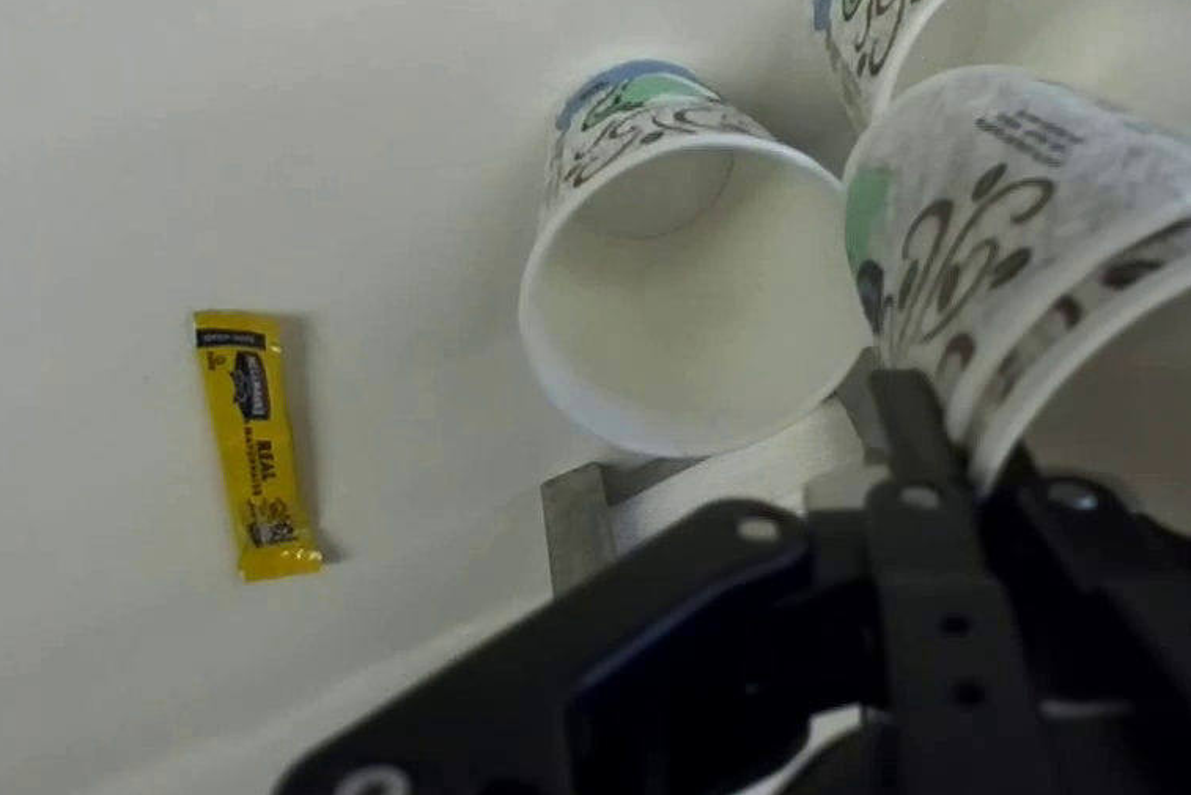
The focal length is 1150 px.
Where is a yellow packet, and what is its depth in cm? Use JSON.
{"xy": [255, 444], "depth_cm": 38.7}
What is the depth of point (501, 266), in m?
0.381
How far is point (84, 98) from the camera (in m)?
0.329
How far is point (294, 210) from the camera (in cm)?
35.7
